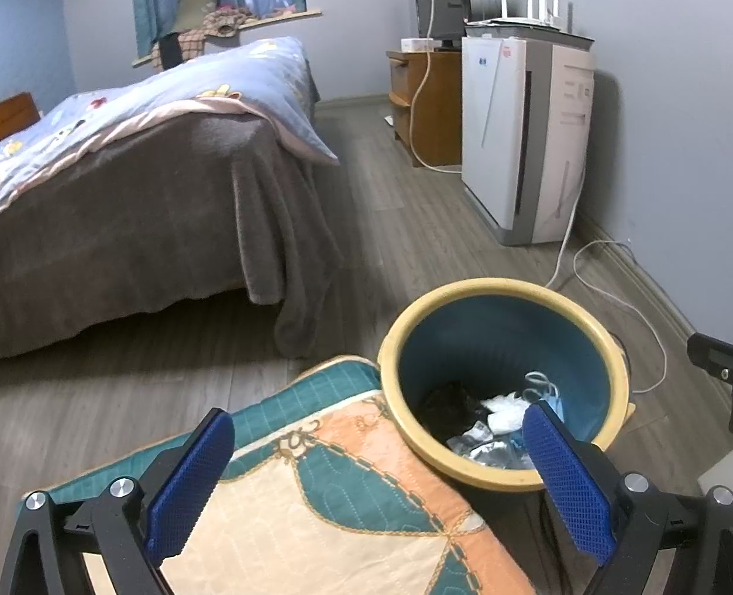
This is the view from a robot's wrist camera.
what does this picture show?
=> A gripper's view of a bedroom, with an open trash bin and a patterned quilted item up front and a bed and a white appliance behind.
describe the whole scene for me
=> A bedroom with a grey wood-look floor, a bed on the left with a grey cover and a light blue patterned quilt, and a tall white appliance by the right wall near a brown wooden cabinet. In front there's a round bin with some trash in it, next to a quilted green, orange and cream item. Two gripper fingers with blue pads show at the bottom.
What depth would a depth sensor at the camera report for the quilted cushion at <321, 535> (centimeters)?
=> 24.8
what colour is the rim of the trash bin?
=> Yellow
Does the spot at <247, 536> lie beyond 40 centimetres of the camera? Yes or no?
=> No
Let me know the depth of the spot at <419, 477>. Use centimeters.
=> 27.7
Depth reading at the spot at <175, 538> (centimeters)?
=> 6.2
